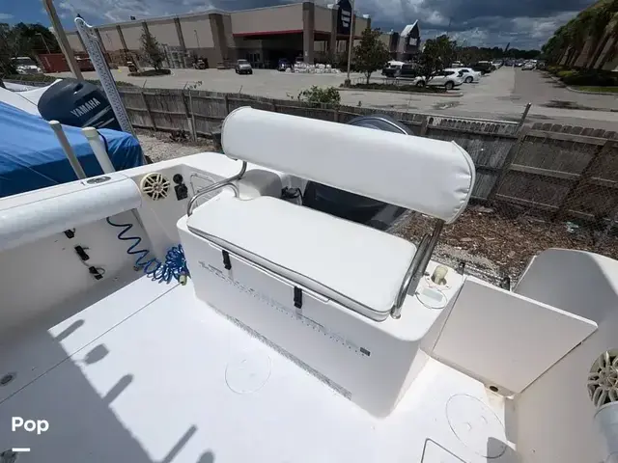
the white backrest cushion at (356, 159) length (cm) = 86.0
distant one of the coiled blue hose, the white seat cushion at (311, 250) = coiled blue hose
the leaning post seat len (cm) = 91.7
